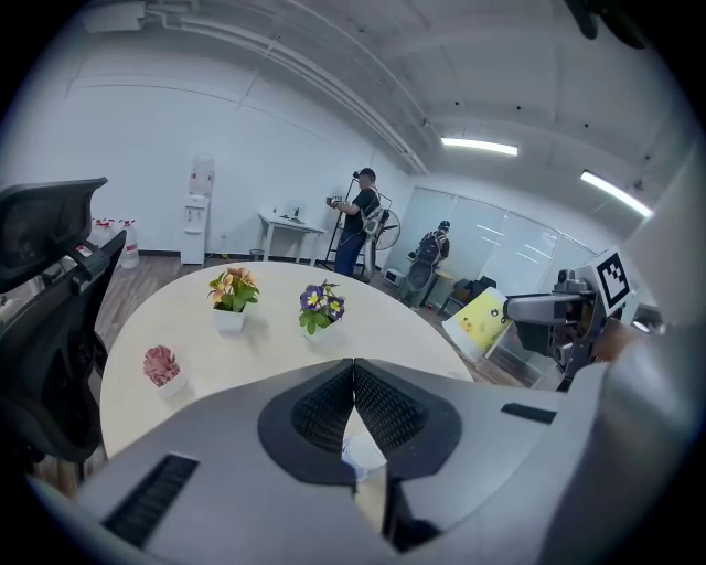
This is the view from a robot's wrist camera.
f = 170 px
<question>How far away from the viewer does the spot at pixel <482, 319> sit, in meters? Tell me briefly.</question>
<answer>About 0.17 m from the camera.</answer>
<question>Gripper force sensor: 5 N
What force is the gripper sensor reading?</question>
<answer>5 N</answer>
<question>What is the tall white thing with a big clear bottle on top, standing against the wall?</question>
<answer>A water dispenser</answer>
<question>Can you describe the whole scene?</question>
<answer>A gripper is held over a round, pale table with small potted plants on it, in a white-walled room with strip lights. A black mesh chair is on the left, and two people stand in the background near a desk and glass panels.</answer>
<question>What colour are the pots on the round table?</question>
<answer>White</answer>
